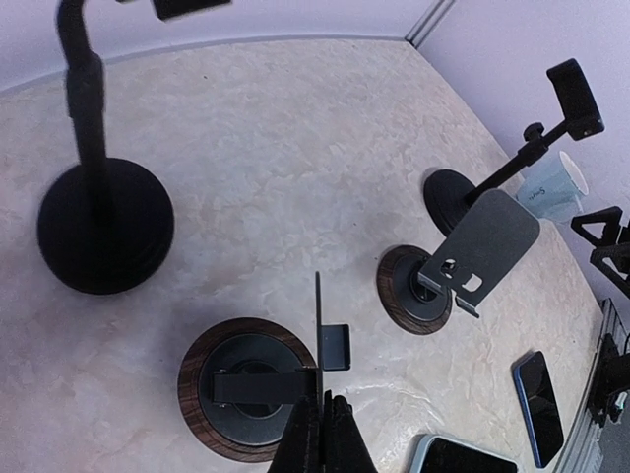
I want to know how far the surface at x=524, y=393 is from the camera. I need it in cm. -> 33.1cm from the camera.
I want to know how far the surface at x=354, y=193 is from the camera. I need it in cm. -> 36.2cm from the camera.
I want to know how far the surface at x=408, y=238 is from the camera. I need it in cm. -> 36.5cm from the camera.
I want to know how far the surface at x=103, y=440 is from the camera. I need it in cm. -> 17.2cm from the camera.
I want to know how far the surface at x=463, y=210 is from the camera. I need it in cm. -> 39.9cm from the camera.
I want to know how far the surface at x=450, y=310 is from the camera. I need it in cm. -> 33.7cm from the camera.
